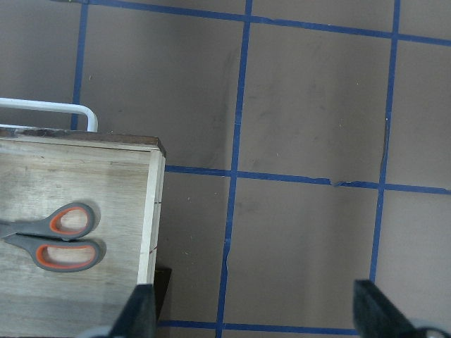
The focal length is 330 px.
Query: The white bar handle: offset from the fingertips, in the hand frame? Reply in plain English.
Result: Roughly 24.2 centimeters to the left, 10.9 centimeters up and 20.0 centimeters forward.
